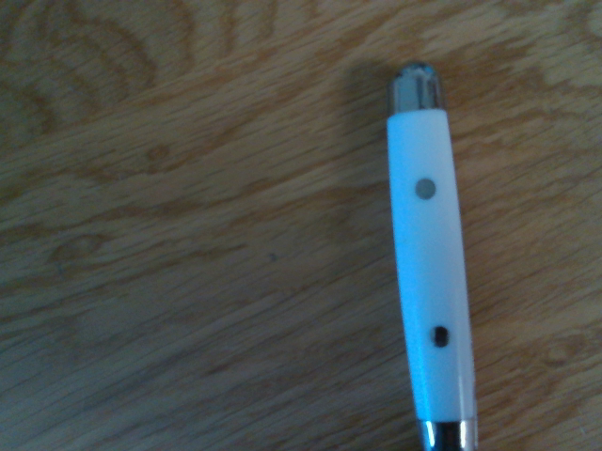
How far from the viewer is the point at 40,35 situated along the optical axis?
0.155 metres

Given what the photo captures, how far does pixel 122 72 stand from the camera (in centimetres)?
15.3

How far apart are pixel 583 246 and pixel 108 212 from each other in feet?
0.409

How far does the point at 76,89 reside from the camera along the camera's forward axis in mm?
154

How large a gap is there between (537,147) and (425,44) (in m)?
0.039

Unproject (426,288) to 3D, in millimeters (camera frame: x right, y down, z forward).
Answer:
(30, 16, 136)

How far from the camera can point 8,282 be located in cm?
15.5

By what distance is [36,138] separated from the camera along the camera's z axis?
0.155 meters

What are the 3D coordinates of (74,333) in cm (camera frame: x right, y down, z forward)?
(-6.1, 3.0, 15.4)

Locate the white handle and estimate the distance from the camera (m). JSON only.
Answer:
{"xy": [429, 272], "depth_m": 0.136}

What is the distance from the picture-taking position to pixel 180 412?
153 mm

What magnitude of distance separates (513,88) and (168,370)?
11.7 centimetres

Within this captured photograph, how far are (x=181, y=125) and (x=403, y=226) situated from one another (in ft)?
0.211

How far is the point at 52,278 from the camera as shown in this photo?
15.4 cm

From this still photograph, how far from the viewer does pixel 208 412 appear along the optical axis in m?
0.152
